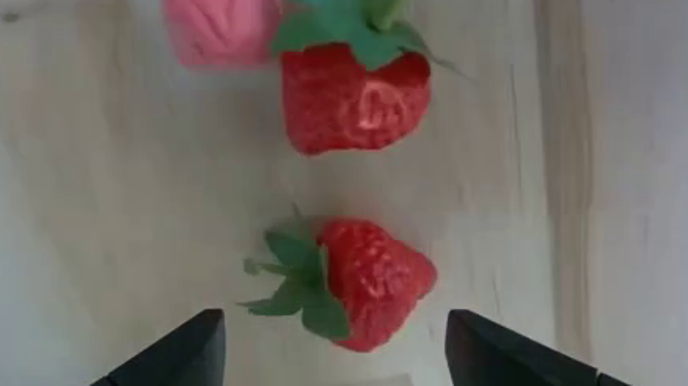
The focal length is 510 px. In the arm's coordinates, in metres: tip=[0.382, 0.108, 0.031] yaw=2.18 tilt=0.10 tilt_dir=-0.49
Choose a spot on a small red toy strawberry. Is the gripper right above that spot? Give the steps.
Small red toy strawberry: at (357, 280)
Spot straight below the gripper: (352, 302)
Gap right in the picture ≈ 0.001 m
Gap up in the picture ≈ 0.004 m
Picture right, in the arm's axes = (cos(yaw), sin(yaw)) = (cos(2.18), sin(2.18)) = (-0.572, 0.820)
Picture up, in the arm's axes = (-sin(yaw), cos(yaw)) = (-0.820, -0.572)
Move = gap right * picture right + gap up * picture up = 0.001 * (-0.572, 0.820) + 0.004 * (-0.820, -0.572) = (-0.004, -0.001) m
Target = tip + move = (0.382, 0.108) + (-0.004, -0.001) = (0.378, 0.107) m
Distance to move = sqrt((-0.004)^2 + (-0.001)^2) = 0.004 m
Lined up (within 0.02 m)? 0.004 < 0.02, so yes
